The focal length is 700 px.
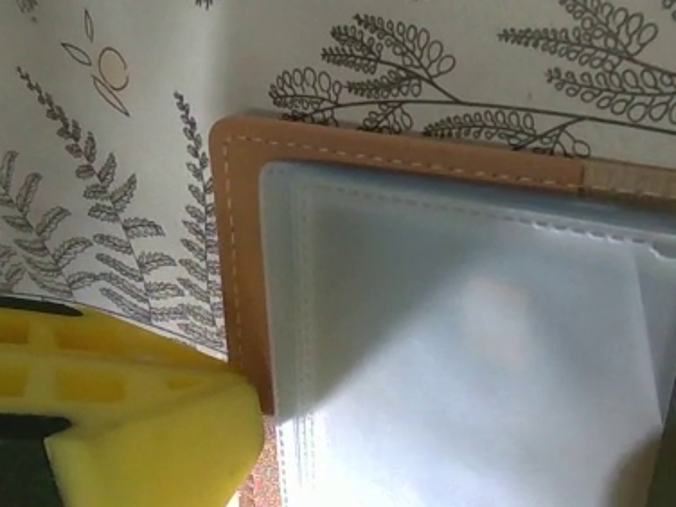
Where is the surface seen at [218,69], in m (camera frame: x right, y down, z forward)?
(-0.019, -0.029, 0.116)

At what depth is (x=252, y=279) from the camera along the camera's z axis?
4.59 inches

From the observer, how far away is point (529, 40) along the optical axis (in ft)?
0.282

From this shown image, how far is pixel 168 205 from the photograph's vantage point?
0.437ft

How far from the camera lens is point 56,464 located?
0.290 feet

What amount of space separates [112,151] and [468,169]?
0.075 meters

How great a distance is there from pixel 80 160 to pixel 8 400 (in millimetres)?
62

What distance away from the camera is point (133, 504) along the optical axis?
9.6 centimetres

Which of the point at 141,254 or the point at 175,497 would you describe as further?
the point at 141,254

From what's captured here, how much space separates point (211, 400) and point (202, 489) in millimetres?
14

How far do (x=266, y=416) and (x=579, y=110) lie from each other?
73 mm

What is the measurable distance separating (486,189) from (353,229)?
1.8cm

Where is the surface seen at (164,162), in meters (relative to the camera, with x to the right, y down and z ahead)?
(-0.031, -0.016, 0.130)

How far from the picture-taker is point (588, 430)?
8.1 cm

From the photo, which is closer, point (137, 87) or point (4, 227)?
point (137, 87)

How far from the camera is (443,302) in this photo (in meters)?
0.088

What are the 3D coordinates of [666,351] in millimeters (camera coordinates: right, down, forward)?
(35, 11, 73)

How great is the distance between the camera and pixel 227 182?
120 mm

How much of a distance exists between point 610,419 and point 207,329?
0.272 ft

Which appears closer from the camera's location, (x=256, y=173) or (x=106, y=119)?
(x=256, y=173)

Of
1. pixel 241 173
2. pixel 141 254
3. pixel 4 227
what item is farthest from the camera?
pixel 4 227

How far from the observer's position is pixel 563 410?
82mm

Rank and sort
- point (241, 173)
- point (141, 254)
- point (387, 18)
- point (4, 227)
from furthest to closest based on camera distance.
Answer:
1. point (4, 227)
2. point (141, 254)
3. point (241, 173)
4. point (387, 18)
